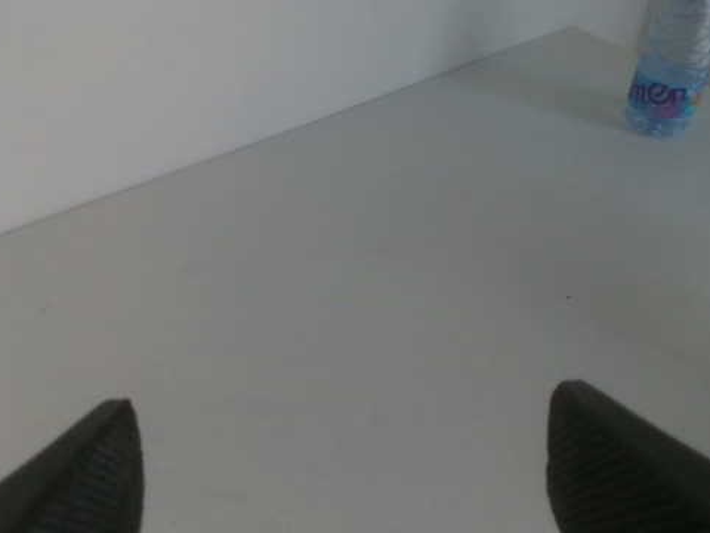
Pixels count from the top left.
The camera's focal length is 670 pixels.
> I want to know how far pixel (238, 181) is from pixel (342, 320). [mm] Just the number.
213
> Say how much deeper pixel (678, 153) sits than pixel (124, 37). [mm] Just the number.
89
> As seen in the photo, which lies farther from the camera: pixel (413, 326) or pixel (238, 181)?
pixel (238, 181)
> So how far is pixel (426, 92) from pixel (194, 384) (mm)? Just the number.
444
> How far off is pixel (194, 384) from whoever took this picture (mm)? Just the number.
470
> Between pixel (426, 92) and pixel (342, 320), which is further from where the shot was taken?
pixel (426, 92)
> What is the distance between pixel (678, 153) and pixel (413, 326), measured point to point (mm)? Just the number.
336
